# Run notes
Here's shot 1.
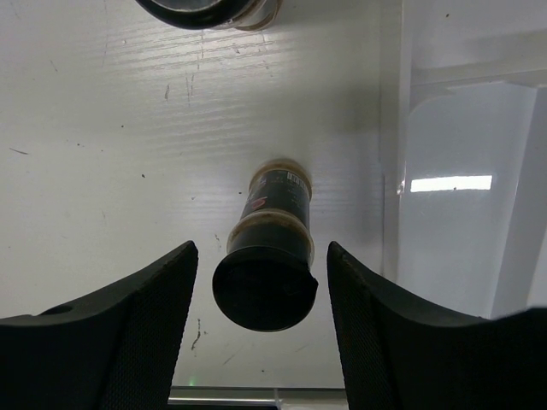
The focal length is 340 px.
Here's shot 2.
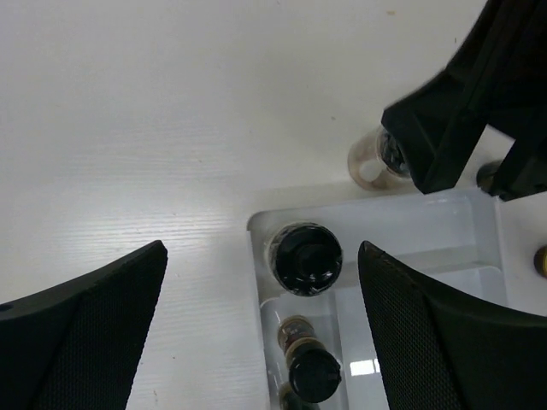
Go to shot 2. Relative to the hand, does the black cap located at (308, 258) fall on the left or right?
Right
